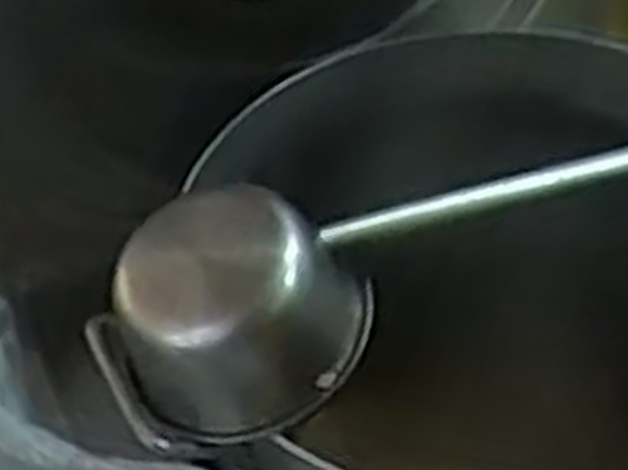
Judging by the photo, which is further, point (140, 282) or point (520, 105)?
point (520, 105)

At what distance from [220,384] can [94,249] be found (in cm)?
33.4

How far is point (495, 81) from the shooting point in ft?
3.09

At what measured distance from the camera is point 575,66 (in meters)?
0.94

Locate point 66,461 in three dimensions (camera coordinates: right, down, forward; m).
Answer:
(-0.115, 0.106, 0.652)

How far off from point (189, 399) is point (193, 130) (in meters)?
0.28

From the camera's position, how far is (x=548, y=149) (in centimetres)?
98.5

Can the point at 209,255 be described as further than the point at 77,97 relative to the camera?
No

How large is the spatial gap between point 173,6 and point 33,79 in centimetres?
12.3

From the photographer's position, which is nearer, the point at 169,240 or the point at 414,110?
the point at 169,240

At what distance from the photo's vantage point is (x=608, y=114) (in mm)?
974

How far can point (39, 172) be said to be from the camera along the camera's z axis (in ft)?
3.10

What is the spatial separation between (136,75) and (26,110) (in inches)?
2.95

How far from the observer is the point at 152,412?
746 millimetres

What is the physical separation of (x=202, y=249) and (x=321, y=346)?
78 millimetres

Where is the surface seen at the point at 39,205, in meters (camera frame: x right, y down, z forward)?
(-0.189, -0.020, 0.965)

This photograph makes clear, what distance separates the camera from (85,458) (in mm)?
654

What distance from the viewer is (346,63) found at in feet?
2.96

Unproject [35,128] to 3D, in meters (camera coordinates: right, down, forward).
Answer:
(-0.183, -0.070, 0.920)

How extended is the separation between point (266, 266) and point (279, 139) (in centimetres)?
21.2

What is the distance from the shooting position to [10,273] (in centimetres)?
102.5
